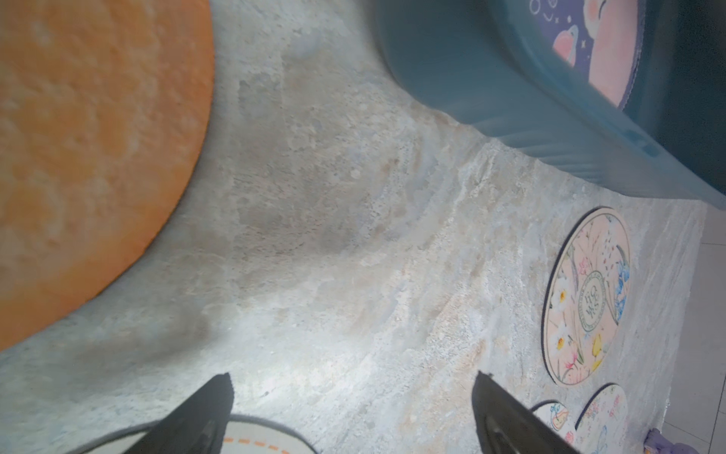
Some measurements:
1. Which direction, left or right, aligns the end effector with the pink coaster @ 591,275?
The answer is right.
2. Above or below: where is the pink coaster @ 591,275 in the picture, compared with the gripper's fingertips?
In the picture, the pink coaster @ 591,275 is above the gripper's fingertips.
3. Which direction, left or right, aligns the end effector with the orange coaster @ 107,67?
The answer is left.
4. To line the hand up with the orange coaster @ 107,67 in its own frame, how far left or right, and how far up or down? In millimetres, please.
Move the gripper 80 mm left and 96 mm up.
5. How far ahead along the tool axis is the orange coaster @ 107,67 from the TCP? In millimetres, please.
About 33 mm, forward only.
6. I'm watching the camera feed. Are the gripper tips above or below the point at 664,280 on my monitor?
The gripper tips appear below the point at 664,280 in the camera image.
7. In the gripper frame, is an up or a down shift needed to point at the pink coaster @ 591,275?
To aim directly at the pink coaster @ 591,275, the end effector must shift, in its own frame, down.
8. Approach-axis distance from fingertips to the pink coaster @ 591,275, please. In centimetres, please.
14.9 cm forward.
